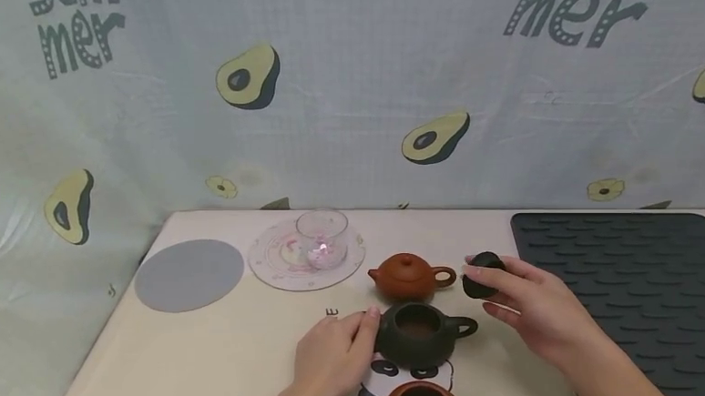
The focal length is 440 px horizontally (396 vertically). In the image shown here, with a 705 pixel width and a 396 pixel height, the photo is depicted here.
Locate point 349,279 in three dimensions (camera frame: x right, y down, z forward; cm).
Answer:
(-0.5, 12.8, 61.0)

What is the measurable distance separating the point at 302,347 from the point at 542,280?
0.27 meters

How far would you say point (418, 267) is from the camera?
563 mm

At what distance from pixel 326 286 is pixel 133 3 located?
46.2cm

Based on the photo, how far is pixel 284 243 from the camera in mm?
672

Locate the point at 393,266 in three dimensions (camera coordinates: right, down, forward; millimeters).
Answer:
(52, 98, 559)

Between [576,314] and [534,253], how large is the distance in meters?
0.27

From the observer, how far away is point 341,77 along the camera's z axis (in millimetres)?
579

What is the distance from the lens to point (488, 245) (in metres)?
0.66

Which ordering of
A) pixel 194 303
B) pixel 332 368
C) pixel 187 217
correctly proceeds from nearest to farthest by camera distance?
pixel 332 368, pixel 194 303, pixel 187 217

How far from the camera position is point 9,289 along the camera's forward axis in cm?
38.0

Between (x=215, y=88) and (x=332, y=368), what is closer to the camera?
(x=332, y=368)

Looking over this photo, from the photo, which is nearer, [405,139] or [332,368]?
[332,368]

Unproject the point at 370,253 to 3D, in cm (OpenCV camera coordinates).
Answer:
(2.7, 9.3, 65.2)

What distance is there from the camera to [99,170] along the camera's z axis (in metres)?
0.54

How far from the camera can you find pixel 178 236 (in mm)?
686

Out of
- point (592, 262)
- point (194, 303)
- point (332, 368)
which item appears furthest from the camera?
point (592, 262)

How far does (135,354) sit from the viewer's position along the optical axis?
501mm

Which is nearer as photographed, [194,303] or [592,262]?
[194,303]

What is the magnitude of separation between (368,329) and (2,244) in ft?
1.21

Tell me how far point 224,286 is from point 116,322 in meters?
0.14

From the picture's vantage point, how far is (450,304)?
55.8cm

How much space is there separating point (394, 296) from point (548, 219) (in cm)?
31.8
